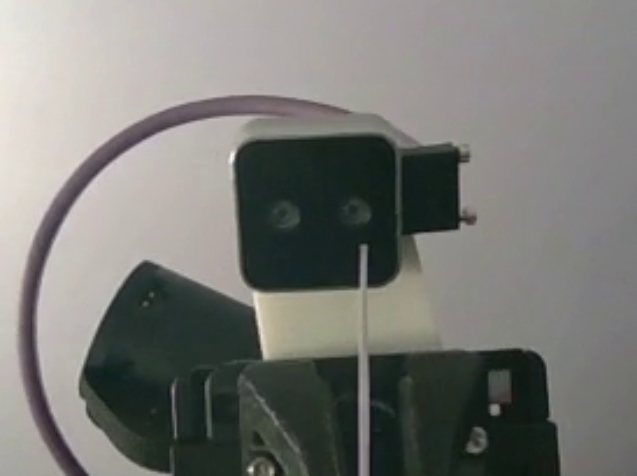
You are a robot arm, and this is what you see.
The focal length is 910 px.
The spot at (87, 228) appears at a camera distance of 67.9cm.
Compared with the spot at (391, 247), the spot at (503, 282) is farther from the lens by 46.9cm.
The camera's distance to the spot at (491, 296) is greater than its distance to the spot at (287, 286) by 47.2cm.
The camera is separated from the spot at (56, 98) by 67.5cm.
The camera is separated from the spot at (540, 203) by 69.8cm.
